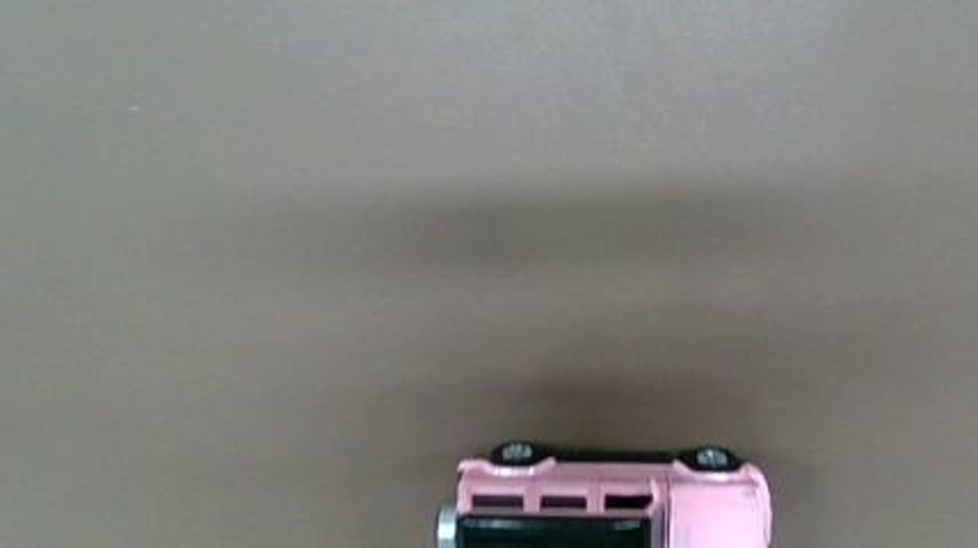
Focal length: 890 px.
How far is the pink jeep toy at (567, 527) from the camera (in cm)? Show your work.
Physical size ~ 12.9 cm
Edges: (437, 526), (768, 531)
Size in pixels = sqrt((768 - 437)**2 + (531 - 526)**2) = 331 px
Depth = focal length * physical size / size in pixels = 890 * 12.9 / 331 = 34.7 cm
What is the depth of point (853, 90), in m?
0.336
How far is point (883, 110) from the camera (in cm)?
33.8
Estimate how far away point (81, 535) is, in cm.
37.9
